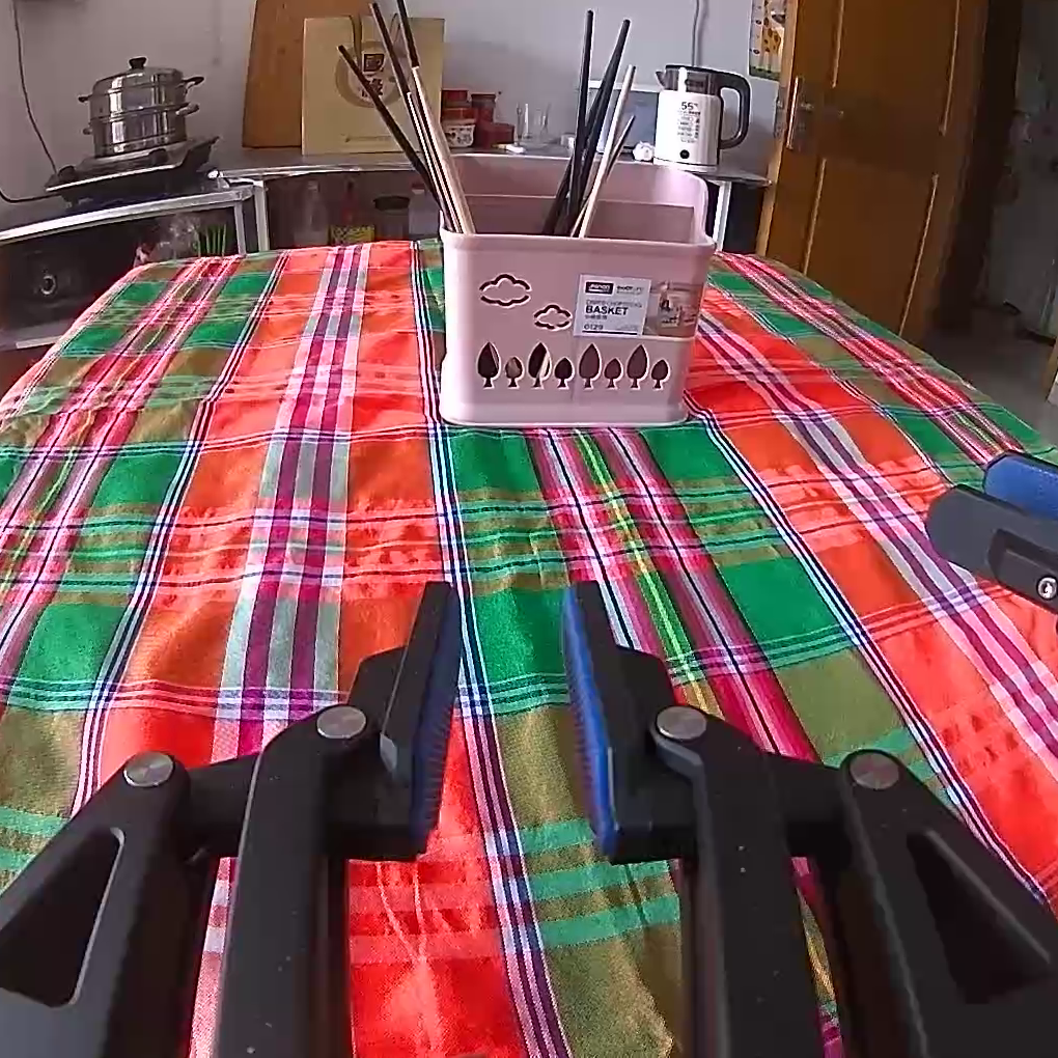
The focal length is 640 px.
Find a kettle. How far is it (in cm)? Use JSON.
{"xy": [689, 105], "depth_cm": 119.6}
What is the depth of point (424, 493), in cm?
30.2
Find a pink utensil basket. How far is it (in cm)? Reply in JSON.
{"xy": [556, 330], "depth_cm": 33.9}
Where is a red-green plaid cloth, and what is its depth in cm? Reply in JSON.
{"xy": [216, 503], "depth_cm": 28.4}
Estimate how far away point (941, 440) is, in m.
0.368
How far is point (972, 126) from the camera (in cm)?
141.4
